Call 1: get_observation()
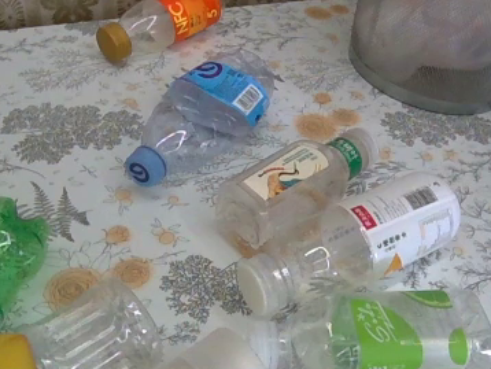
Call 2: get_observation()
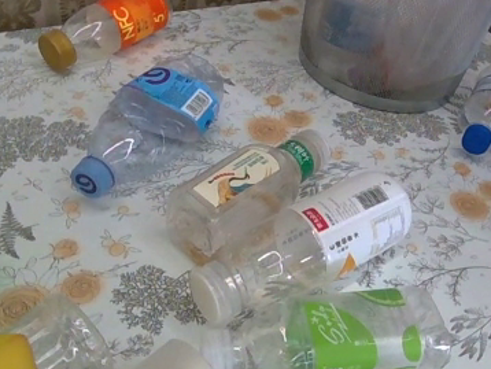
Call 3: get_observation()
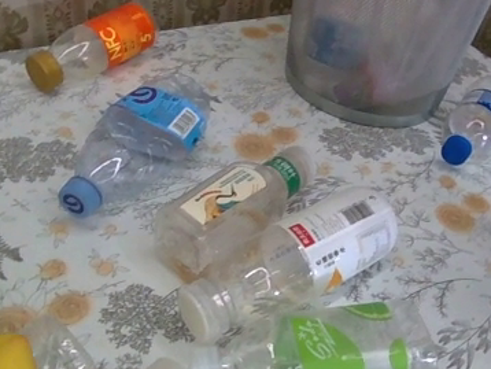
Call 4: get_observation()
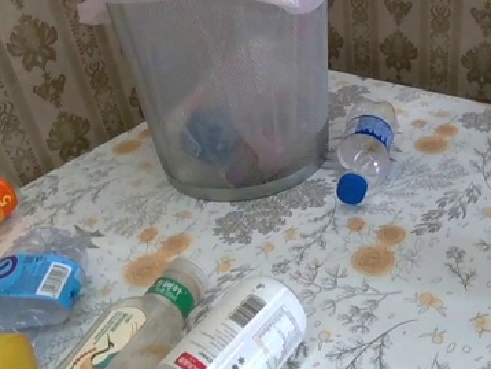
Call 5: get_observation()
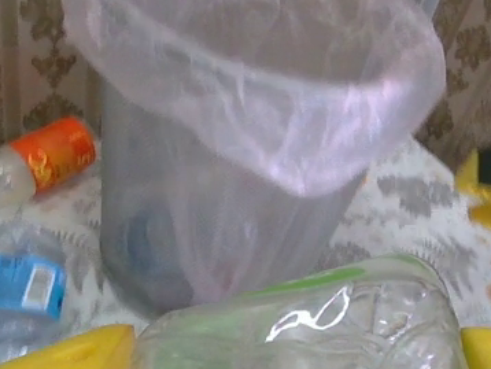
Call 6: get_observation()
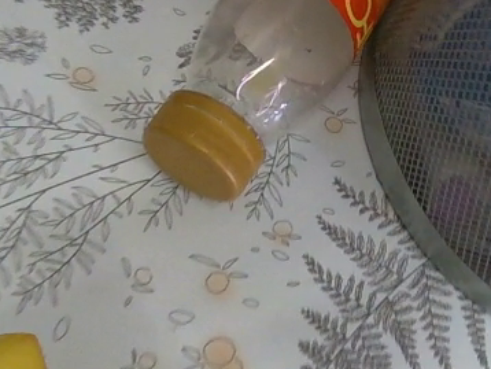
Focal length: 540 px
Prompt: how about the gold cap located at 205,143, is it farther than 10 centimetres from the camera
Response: yes

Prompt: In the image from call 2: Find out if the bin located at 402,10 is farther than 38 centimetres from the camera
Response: yes

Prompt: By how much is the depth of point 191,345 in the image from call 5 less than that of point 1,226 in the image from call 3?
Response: 35.9 centimetres

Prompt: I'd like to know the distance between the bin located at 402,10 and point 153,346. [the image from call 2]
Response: 39.5 centimetres

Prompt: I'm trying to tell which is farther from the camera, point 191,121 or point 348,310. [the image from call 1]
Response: point 191,121

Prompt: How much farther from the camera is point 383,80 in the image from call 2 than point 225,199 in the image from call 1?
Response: 17.4 centimetres

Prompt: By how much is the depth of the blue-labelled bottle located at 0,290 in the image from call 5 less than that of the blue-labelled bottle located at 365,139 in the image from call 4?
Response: 14.1 centimetres

